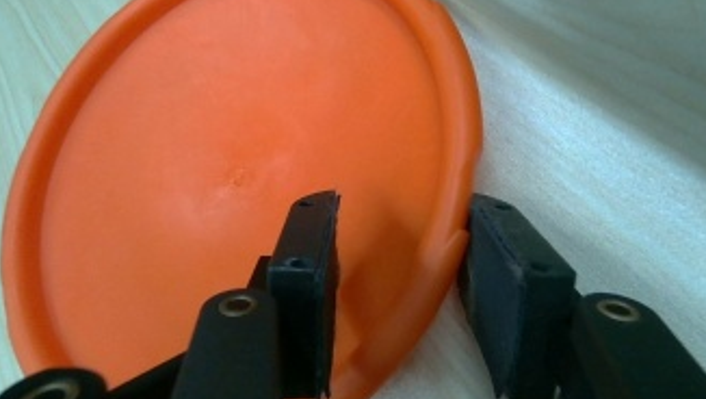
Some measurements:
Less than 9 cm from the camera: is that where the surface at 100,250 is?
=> no
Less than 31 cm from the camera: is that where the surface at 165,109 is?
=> yes
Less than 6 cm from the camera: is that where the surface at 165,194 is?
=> no
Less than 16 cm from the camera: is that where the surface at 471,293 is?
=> yes
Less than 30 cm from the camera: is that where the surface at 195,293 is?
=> yes
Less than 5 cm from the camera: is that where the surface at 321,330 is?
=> no
